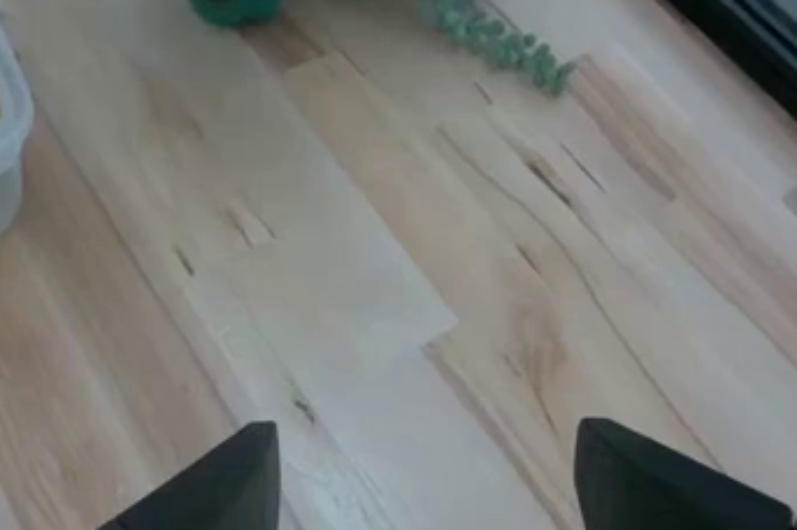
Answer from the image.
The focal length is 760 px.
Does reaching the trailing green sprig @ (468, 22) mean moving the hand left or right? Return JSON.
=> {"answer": "right"}
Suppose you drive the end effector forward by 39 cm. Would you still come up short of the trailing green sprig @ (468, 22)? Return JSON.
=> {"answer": false}
